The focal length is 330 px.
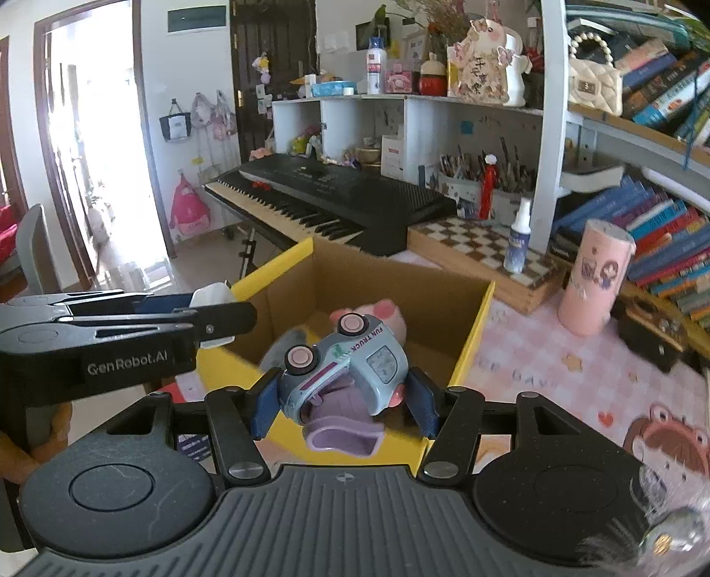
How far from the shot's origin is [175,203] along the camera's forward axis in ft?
7.289

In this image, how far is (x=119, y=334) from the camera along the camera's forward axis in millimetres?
107

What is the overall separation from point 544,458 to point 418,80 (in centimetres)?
89.0

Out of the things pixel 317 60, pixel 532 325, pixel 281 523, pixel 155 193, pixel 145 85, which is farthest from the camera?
pixel 155 193

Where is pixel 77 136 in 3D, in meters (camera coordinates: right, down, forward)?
(-2.481, -1.489, 2.094)

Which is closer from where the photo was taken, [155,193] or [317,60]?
[317,60]

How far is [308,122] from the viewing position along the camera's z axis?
1.356 m

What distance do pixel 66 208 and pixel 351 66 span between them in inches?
86.01

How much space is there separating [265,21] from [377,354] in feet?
7.229

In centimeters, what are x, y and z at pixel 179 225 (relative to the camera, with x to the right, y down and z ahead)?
(-124.6, -53.6, 229.8)

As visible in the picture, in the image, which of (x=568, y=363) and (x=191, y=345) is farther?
(x=568, y=363)

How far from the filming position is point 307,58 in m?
1.313

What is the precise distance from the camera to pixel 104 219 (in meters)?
2.782

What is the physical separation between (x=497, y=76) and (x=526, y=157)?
0.341m

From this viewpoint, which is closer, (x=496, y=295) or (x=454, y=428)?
(x=454, y=428)

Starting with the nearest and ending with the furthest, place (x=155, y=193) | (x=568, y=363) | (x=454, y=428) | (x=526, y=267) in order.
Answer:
(x=454, y=428)
(x=568, y=363)
(x=526, y=267)
(x=155, y=193)

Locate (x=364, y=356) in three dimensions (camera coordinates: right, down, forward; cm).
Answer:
(0.9, 2.4, 12.7)

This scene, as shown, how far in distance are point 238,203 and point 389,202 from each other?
0.475m

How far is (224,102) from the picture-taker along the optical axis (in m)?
2.079

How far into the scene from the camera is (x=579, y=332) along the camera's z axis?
40.6cm

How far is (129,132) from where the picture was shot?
2.268 meters

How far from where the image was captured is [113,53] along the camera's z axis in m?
1.881

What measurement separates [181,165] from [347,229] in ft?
6.759
